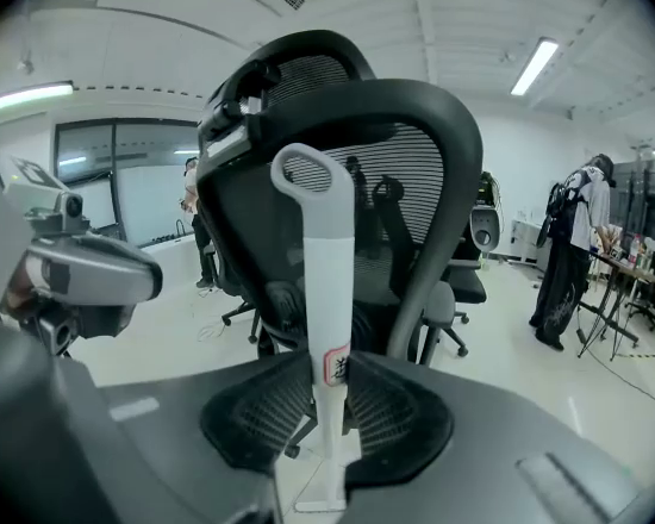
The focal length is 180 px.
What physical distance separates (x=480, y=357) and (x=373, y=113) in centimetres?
137.7

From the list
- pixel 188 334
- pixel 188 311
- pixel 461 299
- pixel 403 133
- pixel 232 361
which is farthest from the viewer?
pixel 188 311

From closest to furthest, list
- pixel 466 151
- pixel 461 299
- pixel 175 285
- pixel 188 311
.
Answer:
pixel 466 151 < pixel 461 299 < pixel 188 311 < pixel 175 285

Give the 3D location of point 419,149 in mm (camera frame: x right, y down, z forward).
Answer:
(84, -104, 138)

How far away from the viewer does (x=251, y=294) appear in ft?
1.471

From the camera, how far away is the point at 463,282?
83.5 cm

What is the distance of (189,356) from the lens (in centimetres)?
95.8

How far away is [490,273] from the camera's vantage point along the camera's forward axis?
1960mm

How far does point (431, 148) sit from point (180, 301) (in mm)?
2334

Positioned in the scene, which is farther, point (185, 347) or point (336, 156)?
point (185, 347)

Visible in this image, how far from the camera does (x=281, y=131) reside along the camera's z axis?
0.541ft

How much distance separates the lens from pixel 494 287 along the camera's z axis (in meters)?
1.601

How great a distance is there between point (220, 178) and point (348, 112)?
0.926 ft

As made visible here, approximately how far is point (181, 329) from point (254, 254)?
1.468m

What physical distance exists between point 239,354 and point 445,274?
1293mm

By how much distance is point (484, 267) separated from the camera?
216.4 centimetres

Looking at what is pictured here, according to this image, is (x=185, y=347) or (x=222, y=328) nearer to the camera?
(x=185, y=347)

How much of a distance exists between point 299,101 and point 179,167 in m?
3.595

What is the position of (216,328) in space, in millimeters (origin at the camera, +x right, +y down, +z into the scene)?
(-897, 530, 1262)

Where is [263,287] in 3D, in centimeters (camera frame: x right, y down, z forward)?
(-16.2, 6.5, 43.9)

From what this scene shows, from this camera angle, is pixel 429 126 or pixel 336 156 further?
pixel 336 156

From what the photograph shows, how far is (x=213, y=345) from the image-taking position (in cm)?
107.6

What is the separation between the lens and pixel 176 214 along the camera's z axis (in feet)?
7.931
